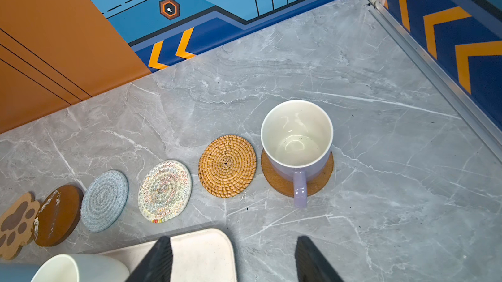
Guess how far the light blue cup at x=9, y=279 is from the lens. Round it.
Approximately 29cm.

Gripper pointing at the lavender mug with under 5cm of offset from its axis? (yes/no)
No

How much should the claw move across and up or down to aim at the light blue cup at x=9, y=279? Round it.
Just 31cm to the left and 22cm down.

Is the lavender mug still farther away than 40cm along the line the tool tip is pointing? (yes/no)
No

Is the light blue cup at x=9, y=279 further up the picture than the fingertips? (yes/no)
No.

